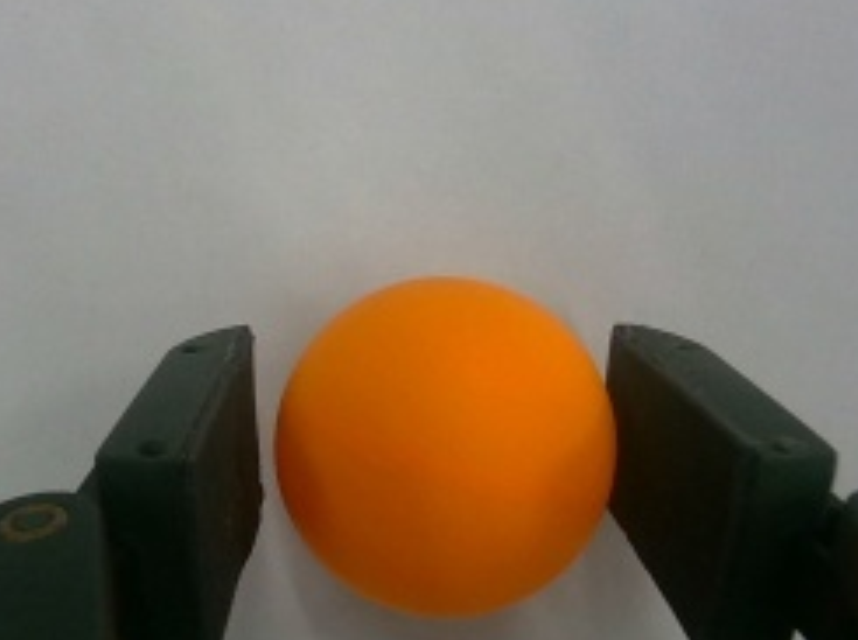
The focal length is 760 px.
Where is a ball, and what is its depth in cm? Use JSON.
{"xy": [443, 466], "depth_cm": 7.8}
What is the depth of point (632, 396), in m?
0.092
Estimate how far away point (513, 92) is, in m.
0.114
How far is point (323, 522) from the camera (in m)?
0.082
